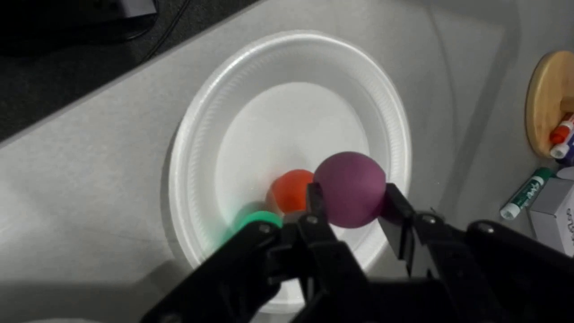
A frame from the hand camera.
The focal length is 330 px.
Prompt: Give the 3D distance separating the plate located at <291, 114> and the purple ball located at <350, 189>. I need it in millimetres. Tell me briefly.
Response: Around 122 millimetres.

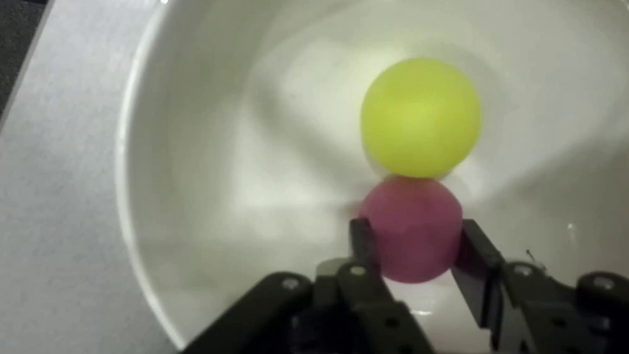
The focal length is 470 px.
Prompt: Give the 3D distance separating the purple ball located at <411, 204> and the yellow ball located at <421, 117>. I need it in millimetres. Tell me briefly.
Response: Around 33 millimetres.

